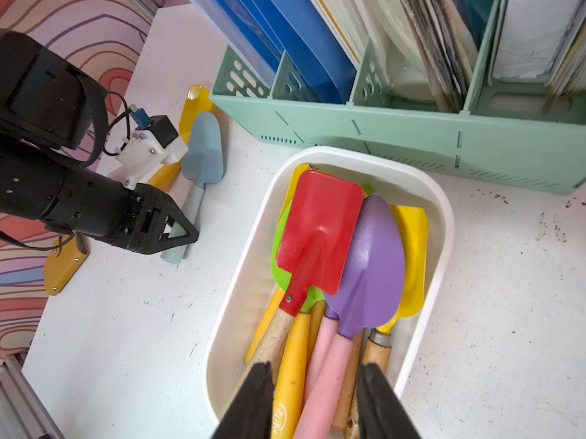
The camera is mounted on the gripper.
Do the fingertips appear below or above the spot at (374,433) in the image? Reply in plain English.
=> In the image, the fingertips are above the spot at (374,433).
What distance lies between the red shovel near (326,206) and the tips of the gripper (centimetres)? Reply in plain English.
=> The separation between the fingertips and the red shovel near (326,206) measures 16 centimetres.
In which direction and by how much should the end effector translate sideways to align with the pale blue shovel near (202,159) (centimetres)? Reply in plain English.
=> Seen from the wrist camera, the pale blue shovel near (202,159) is offset from the fingertips by 17 centimetres to the left.
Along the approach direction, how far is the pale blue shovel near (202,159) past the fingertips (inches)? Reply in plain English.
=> The pale blue shovel near (202,159) lies ahead of the gripper tips, along the gripper axis, by 13 inches.
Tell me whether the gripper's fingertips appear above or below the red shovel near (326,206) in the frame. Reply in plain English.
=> In the frame, the gripper's fingertips are below the red shovel near (326,206).
